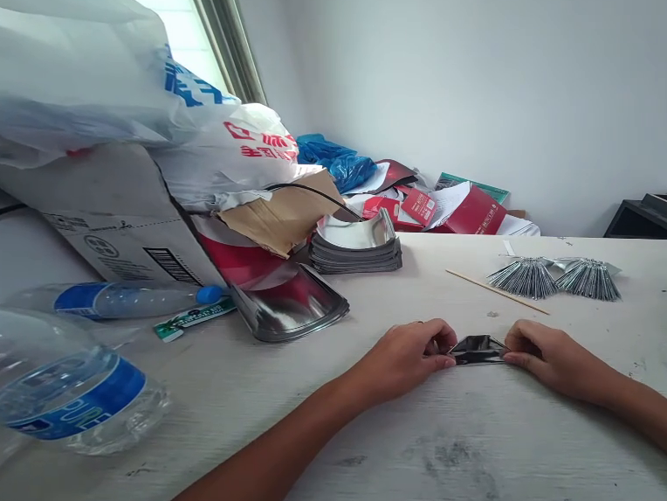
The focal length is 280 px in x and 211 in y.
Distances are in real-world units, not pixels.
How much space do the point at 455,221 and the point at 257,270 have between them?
0.669m

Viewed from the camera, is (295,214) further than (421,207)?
No

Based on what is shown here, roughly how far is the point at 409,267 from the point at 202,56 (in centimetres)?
86.4

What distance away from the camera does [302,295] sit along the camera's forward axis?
45.5cm

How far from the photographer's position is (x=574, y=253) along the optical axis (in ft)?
1.438

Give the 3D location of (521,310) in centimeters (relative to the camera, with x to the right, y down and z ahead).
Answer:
(27.0, 12.4, 35.8)

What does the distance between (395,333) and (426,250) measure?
286mm

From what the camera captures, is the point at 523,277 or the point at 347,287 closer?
the point at 523,277

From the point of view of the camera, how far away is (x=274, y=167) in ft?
1.582

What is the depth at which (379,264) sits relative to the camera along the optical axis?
0.499 metres

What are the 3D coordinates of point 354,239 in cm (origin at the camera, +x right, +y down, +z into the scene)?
(3.3, -2.4, 46.4)

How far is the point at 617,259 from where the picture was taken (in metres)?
0.399

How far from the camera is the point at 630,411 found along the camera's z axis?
0.647ft

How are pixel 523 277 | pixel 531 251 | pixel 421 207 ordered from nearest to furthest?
pixel 523 277, pixel 531 251, pixel 421 207

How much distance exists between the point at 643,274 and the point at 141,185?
762 millimetres

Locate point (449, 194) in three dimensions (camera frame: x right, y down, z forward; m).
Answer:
(0.451, -0.298, 1.033)

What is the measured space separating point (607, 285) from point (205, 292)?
1.988 feet

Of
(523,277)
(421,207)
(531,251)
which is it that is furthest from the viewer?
(421,207)

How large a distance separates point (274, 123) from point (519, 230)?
93.9cm

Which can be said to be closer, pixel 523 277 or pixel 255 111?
pixel 523 277

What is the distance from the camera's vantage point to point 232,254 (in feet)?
1.570

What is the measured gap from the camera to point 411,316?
1.307 feet

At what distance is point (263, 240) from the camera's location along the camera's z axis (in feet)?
1.440
